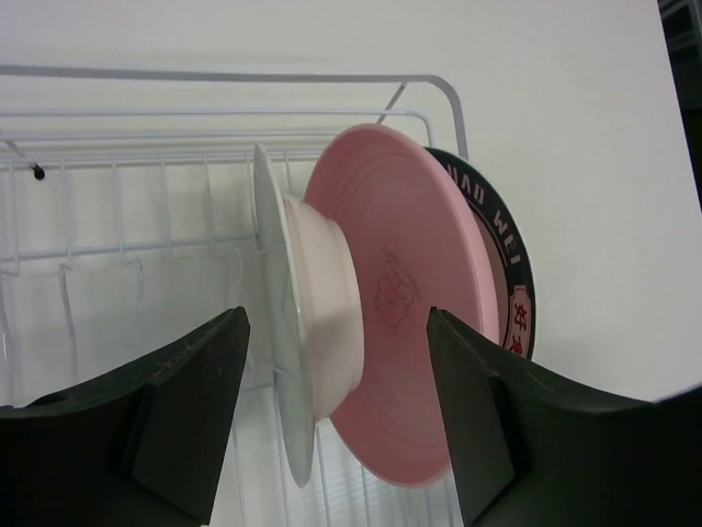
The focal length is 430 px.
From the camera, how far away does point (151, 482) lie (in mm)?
79

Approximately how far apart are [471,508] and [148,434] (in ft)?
0.231

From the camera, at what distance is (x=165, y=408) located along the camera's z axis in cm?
8.5

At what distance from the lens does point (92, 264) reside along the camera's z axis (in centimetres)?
29.9

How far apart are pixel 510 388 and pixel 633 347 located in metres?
0.455

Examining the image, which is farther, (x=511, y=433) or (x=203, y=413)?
(x=203, y=413)

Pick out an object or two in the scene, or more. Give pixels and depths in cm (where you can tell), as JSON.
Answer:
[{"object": "patterned-rim plate", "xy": [499, 258], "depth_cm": 21.8}, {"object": "pale glass plate", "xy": [287, 416]}, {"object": "pink plate", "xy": [407, 329], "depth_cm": 24.7}]

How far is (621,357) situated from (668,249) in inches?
5.30

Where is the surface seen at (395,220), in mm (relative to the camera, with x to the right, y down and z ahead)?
(23, -24, 241)

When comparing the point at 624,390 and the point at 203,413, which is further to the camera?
the point at 624,390

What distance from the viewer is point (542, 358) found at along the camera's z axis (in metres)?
0.407

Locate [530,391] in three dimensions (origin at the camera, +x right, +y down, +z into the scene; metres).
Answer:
(0.030, 0.022, 0.073)

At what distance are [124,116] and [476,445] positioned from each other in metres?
0.329

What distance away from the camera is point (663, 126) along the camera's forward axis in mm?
475

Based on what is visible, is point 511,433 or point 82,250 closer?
point 511,433

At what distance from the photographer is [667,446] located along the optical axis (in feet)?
0.132

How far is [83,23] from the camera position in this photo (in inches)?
12.10

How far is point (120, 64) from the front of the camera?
12.31 inches
